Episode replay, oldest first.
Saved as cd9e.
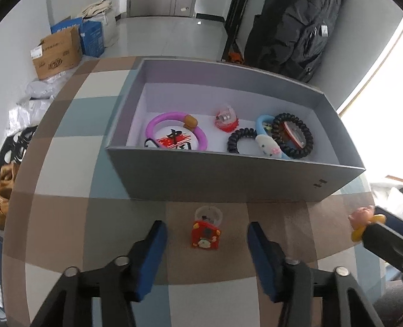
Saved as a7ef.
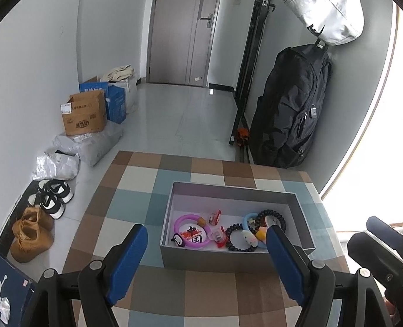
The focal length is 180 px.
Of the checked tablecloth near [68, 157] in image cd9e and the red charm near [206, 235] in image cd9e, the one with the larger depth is the checked tablecloth.
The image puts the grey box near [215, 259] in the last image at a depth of 171 mm.
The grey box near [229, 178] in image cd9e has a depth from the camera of 103 mm.
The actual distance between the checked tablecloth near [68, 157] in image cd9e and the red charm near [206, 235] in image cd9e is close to 141 mm.
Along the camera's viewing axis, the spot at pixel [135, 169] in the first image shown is 92 mm out.
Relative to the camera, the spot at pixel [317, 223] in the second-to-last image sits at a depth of 139 mm.
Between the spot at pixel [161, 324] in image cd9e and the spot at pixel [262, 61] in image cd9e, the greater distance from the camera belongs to the spot at pixel [262, 61] in image cd9e.
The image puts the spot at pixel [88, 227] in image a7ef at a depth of 217 mm.
